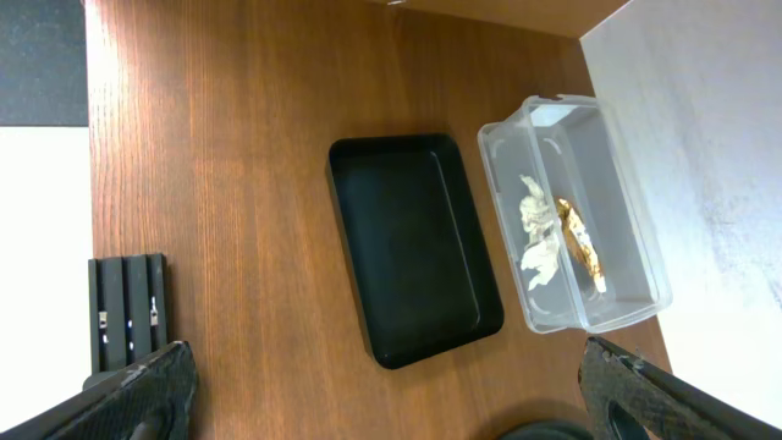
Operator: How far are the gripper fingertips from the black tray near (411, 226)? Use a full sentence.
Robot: The separation between the fingertips and the black tray near (411, 226) measures 428 mm.
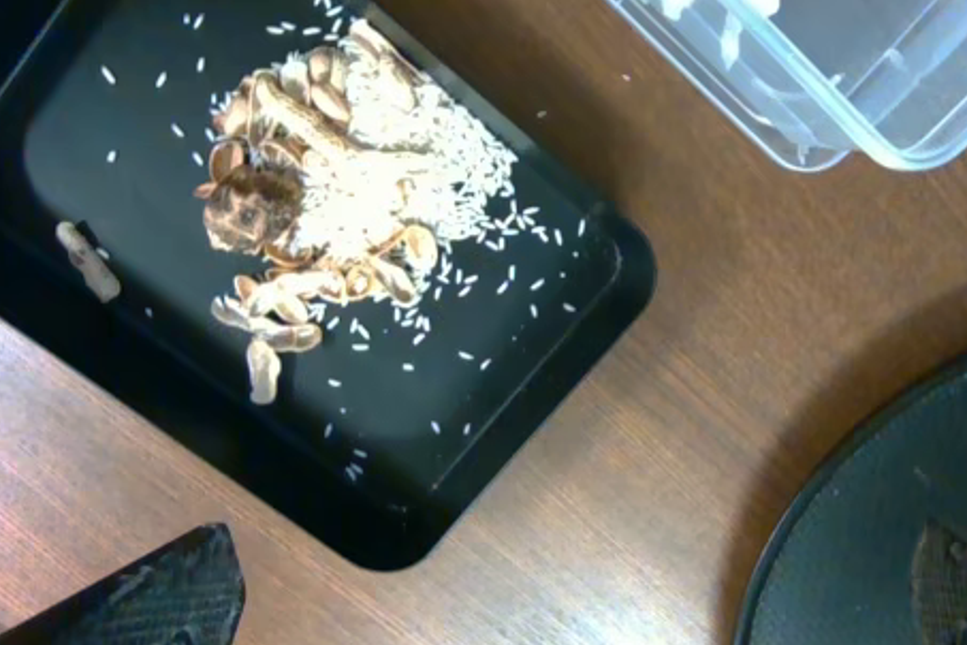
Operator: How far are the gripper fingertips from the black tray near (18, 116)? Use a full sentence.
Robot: The separation between the fingertips and the black tray near (18, 116) measures 327 mm.
